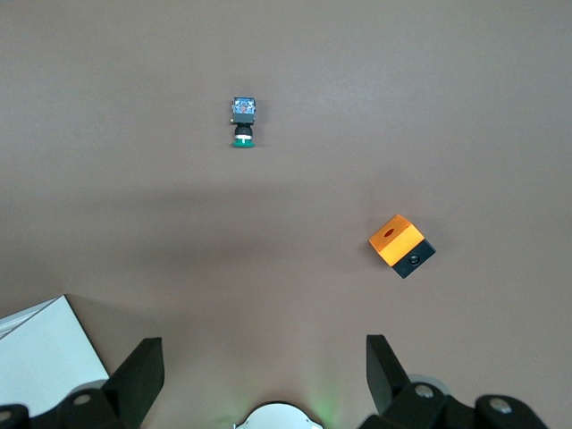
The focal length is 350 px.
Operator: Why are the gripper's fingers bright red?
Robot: The gripper's fingers are black, not bright red.
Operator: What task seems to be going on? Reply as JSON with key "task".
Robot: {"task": "picking up small objects from a flat surface"}
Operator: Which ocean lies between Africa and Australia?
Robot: The Indian Ocean
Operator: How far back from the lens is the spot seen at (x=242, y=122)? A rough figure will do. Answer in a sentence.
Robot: The photo places the spot seen at (x=242, y=122) at a depth of 56 centimeters.
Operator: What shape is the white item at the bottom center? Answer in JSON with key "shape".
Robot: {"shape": "rounded dome"}
